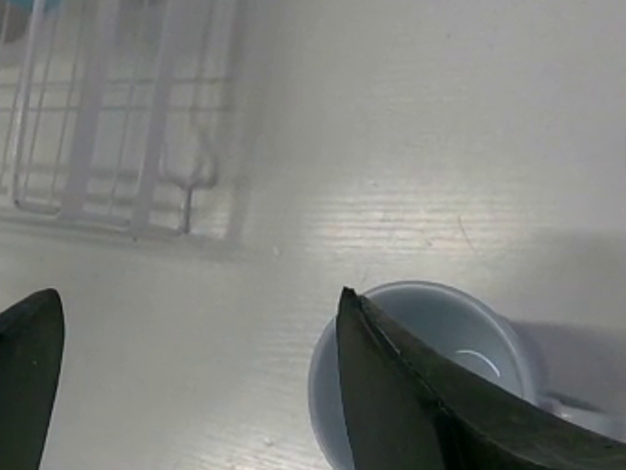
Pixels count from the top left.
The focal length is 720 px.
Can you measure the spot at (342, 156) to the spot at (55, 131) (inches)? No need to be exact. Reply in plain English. Taking depth into account, the spot at (342, 156) and the spot at (55, 131) are 9 in apart.
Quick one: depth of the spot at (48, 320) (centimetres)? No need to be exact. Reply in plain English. In this image, the depth of the spot at (48, 320) is roughly 13 cm.
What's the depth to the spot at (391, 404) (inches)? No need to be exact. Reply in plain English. Relative to the camera, the spot at (391, 404) sits at a depth of 4 in.
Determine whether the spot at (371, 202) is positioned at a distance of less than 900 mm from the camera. Yes.
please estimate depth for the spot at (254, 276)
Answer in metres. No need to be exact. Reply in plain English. From the viewpoint of this photo, the spot at (254, 276) is 0.42 m away.
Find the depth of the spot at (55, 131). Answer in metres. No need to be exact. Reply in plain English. The depth of the spot at (55, 131) is 0.51 m.
